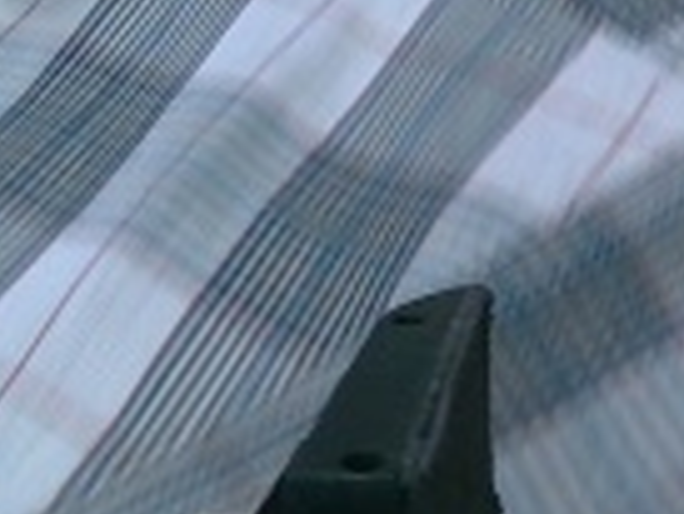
Does the shirt at pixel (52, 127) sit beyond the 100 millimeters mark from the camera? Answer yes or no.
yes
Does the spot at pixel (7, 127) sit beyond the 200 millimeters mark from the camera? Answer yes or no.
yes
Does the spot at pixel (172, 506) sit beyond the 90 millimeters mark from the camera? Answer yes or no.
yes
Does the spot at pixel (371, 286) sit beyond the 300 millimeters mark from the camera? Answer yes or no.
no
Does the spot at pixel (571, 47) sit beyond the 440 millimeters mark from the camera? Answer yes or no.
no
Does the spot at pixel (302, 481) sit beyond the 40 millimeters mark from the camera? Answer yes or no.
yes
From this vantage point, how far off is the spot at pixel (122, 271)?
The distance between the camera and the spot at pixel (122, 271) comes out to 205 millimeters.
